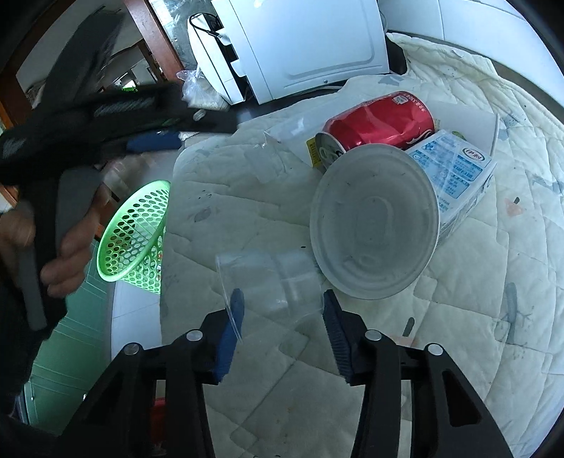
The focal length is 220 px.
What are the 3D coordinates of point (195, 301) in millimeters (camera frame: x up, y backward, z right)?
(-61, -167, -74)

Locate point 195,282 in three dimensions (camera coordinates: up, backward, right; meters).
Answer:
(-0.046, -0.179, -0.077)

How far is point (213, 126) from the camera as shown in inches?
4.91

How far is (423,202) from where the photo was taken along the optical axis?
0.096 m

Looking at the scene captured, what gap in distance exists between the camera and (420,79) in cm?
27.6

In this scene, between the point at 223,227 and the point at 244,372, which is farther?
the point at 223,227

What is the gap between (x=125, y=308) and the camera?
3.852 ft

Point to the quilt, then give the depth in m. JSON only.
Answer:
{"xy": [459, 318], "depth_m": 0.100}

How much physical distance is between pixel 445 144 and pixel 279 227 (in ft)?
0.541

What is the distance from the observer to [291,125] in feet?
0.942

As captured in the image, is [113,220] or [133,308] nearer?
[113,220]

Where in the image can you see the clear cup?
[268, 279]

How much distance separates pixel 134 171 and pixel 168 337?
3.309 m

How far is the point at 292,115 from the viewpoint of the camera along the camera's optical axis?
1.014 feet

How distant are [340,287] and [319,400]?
0.251 feet

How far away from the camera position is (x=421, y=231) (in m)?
0.098

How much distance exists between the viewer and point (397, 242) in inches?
4.58

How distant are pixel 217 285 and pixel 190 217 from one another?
10.0cm

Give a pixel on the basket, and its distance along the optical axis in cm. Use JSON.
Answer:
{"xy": [135, 240], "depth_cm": 52.4}

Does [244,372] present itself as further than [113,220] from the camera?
No
